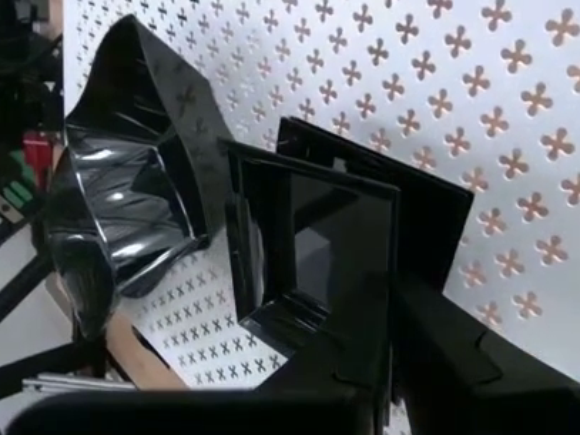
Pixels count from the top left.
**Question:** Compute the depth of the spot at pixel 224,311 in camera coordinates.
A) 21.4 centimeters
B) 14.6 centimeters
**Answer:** A)

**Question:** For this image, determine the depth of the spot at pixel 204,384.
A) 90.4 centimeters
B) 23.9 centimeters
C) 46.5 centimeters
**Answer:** B)

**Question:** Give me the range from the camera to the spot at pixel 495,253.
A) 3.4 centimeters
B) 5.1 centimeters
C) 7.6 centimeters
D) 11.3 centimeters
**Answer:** D)

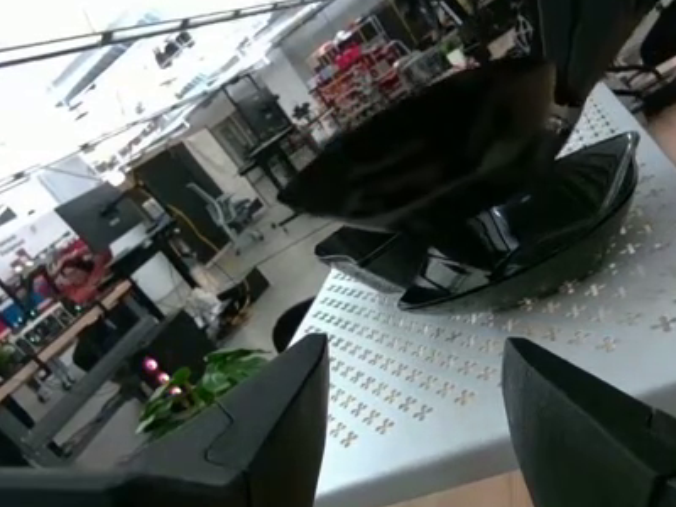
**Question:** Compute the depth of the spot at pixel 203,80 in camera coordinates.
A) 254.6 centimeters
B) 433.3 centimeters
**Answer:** B)

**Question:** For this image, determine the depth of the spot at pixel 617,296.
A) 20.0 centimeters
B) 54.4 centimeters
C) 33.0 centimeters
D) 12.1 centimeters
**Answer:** A)

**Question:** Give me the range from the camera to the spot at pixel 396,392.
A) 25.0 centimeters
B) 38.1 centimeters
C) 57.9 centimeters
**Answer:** A)

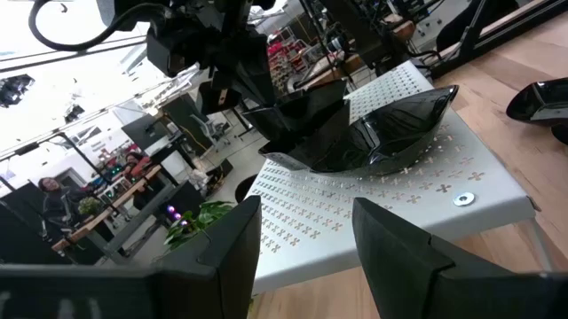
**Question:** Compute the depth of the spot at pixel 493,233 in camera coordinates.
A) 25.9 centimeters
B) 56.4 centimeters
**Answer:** A)

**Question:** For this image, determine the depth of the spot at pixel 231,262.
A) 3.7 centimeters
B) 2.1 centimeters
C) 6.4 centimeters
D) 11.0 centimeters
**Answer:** C)

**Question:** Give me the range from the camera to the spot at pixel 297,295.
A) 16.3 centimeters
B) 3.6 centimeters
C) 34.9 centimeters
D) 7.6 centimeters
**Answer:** C)

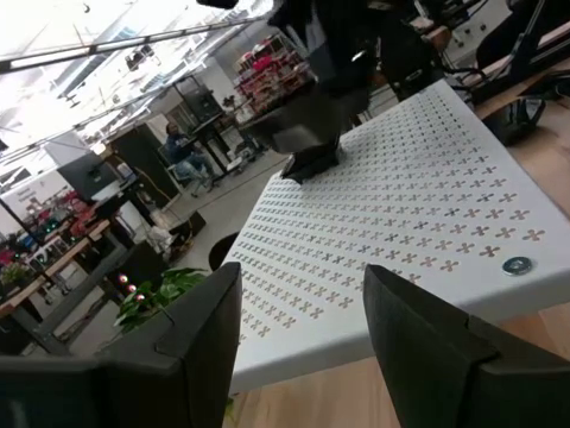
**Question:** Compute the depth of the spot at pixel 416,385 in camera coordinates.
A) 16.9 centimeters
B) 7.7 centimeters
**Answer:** B)

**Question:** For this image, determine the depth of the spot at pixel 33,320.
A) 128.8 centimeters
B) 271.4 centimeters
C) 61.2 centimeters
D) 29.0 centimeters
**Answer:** B)

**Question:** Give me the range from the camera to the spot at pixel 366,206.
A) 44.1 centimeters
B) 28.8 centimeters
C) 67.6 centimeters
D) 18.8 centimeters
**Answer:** B)

